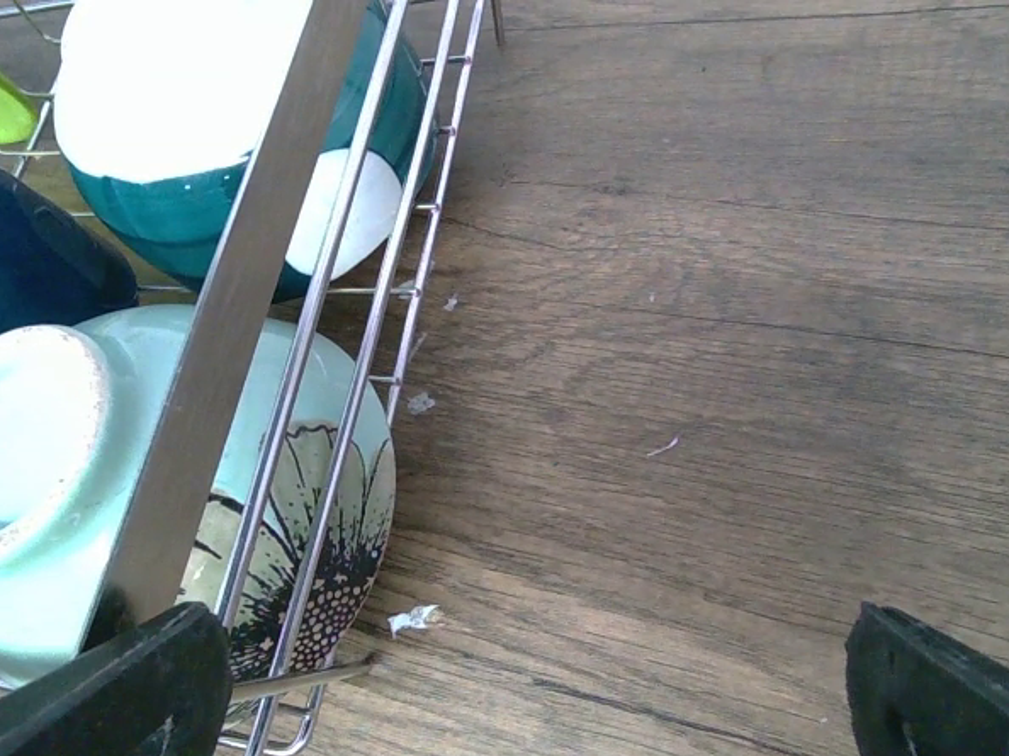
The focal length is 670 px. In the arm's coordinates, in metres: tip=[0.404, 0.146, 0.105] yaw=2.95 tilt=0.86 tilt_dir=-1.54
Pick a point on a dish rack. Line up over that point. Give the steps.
Dish rack: at (240, 306)
Where the gripper would land: (620, 663)
Error right in the picture: about -0.044 m
Error up in the picture: about 0.050 m
Picture right, in the arm's axes = (cos(yaw), sin(yaw)) = (cos(2.95), sin(2.95)) = (-0.982, 0.190)
Picture up, in the arm's axes = (-sin(yaw), cos(yaw)) = (-0.190, -0.982)
Move = error right * picture right + error up * picture up = -0.044 * (-0.982, 0.190) + 0.050 * (-0.190, -0.982) = (0.034, -0.057) m
New position = tip + move = (0.404, 0.146) + (0.034, -0.057) = (0.438, 0.089) m
Distance to move = sqrt(0.034^2 + (-0.057)^2) = 0.066 m
Lined up before the move (within 0.02 m)? 0.066 >= 0.02, so no
